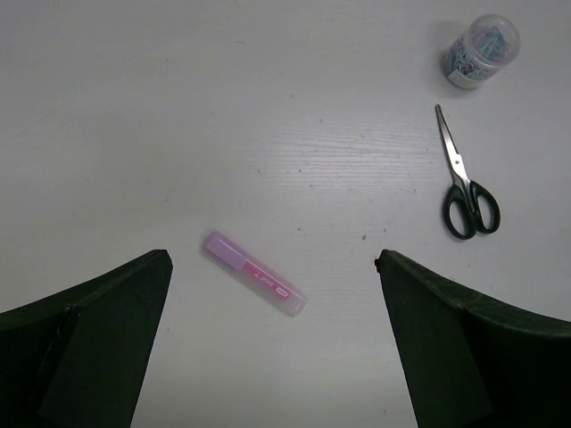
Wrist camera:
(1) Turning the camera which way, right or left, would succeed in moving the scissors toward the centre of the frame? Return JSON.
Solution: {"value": "right"}
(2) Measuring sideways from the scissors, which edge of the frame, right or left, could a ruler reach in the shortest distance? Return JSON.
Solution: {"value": "right"}
